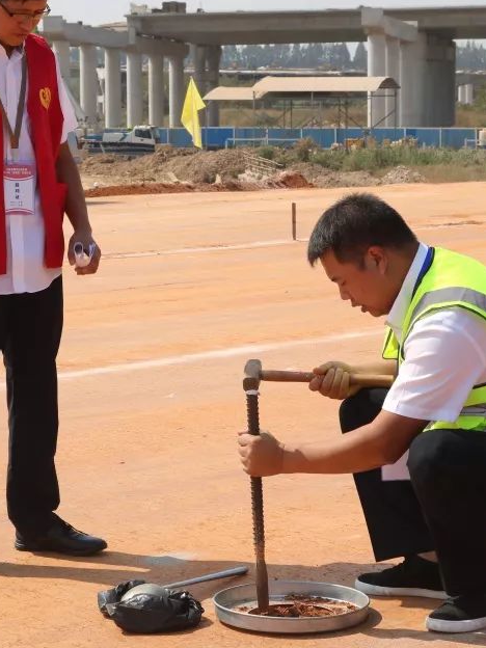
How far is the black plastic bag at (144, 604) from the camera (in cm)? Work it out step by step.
Edges: (98, 607), (203, 607)
Real span ≈ 32.7 cm
Apparent span = 203 − 98 = 105 px
Focal length ≈ 1500 px
Depth = focal length × real span / apparent span = 1500 × 32.7 / 105 = 467.1 cm
